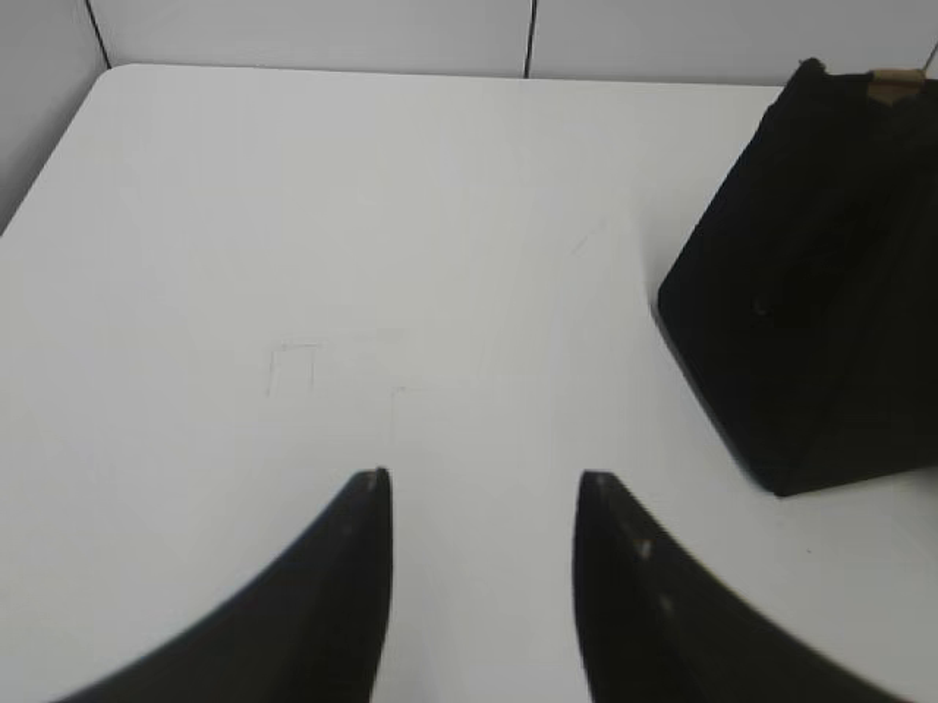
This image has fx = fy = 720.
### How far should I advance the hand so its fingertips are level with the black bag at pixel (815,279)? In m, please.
0.252

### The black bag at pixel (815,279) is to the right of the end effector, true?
Yes.

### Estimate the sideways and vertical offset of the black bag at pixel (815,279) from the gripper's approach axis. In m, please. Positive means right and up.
(0.171, -0.036)

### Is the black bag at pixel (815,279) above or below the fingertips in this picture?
Above.

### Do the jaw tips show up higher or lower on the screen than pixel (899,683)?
Higher.

